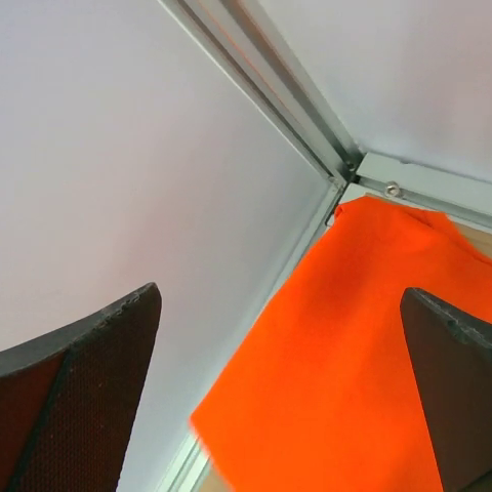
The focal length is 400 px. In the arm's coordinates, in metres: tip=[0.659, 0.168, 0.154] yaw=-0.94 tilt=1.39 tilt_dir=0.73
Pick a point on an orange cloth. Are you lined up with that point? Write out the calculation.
Orange cloth: at (312, 409)
Spot straight below the gripper: (379, 356)
Offset right in the image ~ -0.046 m
Offset up in the image ~ -0.027 m
Image right, in the arm's axes = (cos(yaw), sin(yaw)) = (cos(-0.94), sin(-0.94)) = (0.590, -0.808)
Image up, in the arm's axes = (-sin(yaw), cos(yaw)) = (0.808, 0.590)
Move = offset right * image right + offset up * image up = -0.046 * (0.590, -0.808) + (-0.027) * (0.808, 0.590) = (-0.049, 0.021) m
New position = tip + move = (0.659, 0.168) + (-0.049, 0.021) = (0.610, 0.189) m
Length of the move = sqrt((-0.049)**2 + 0.021**2) = 0.053 m
Lined up (within 0.02 m)? 0.053 >= 0.02, so no
